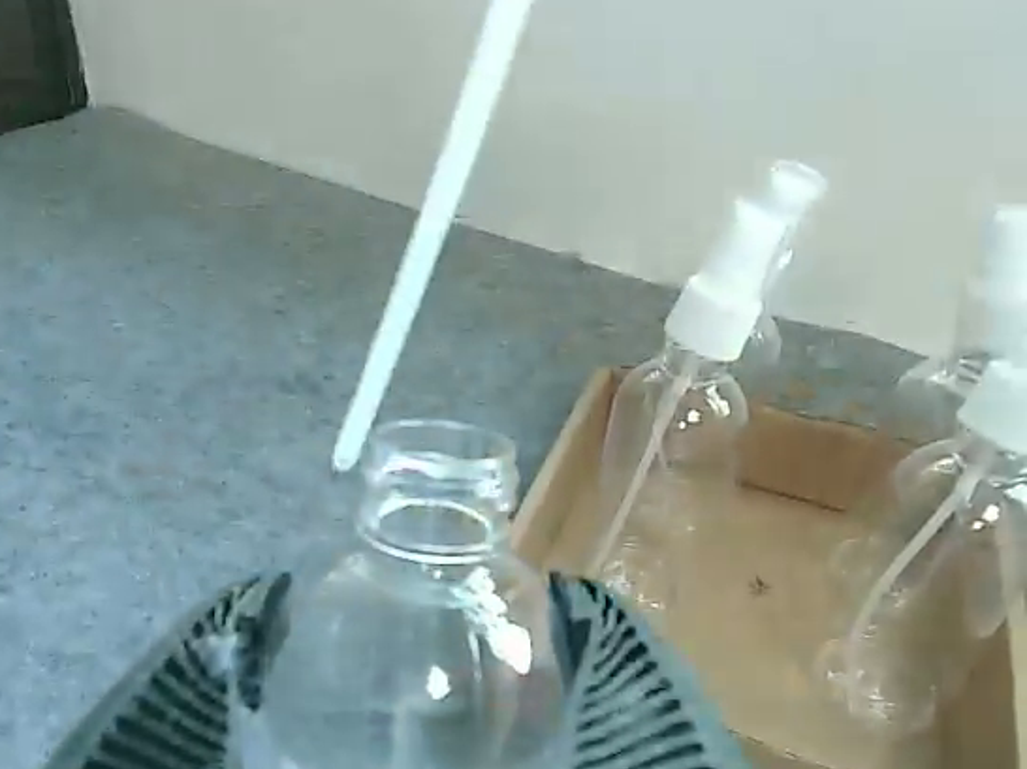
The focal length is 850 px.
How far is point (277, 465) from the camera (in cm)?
36.5
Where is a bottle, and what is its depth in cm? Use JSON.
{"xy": [678, 418], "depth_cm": 25.7}
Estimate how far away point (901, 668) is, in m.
0.288
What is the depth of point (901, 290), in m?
0.432
